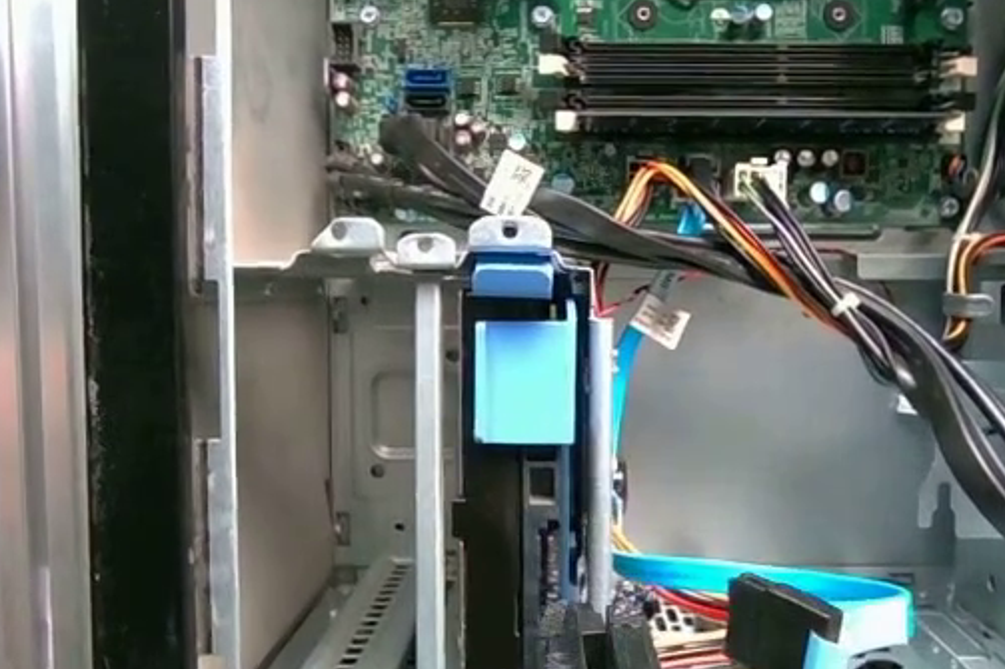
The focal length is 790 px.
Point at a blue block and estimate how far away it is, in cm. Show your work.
Position in the image: (526, 358)
Edges: (525, 322), (525, 444)
Size in pixels = 444 - 322 = 122 px
True size: about 2.6 cm
Depth = focal length * true size / size in pixels = 790 * 2.6 / 122 = 16.8 cm
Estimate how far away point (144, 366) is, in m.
0.150
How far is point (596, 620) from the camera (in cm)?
15.2
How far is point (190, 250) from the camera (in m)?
0.153
